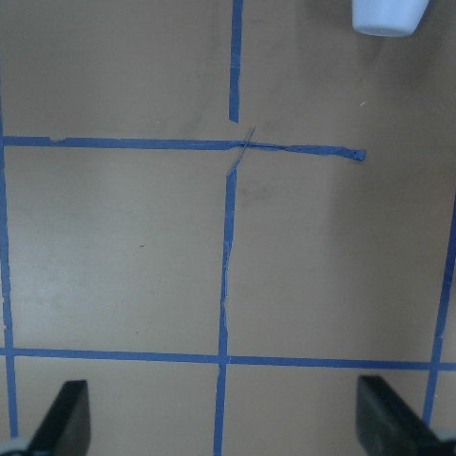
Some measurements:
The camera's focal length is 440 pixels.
How far should the fingers shift up or down, in the wrist frame, to be in line with the cup located at 389,13? Reply in plain English. Answer: Approximately 217 mm up.
How far is the cup located at 389,13 from me, looking through this camera? Reply in plain English. Answer: About 378 mm.
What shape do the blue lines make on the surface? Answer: They form a rough grid of rectangles, with some gaps in the lines.
Which way is the cup located at 389,13, left or right of the gripper jaws? Reply in plain English. Answer: Right, as far as I can tell.
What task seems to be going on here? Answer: Possibly reaching for the pale object
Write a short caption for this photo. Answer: A wrist camera looks down at a tan surface marked with a grid of blue tape, with a pale object at the top edge.
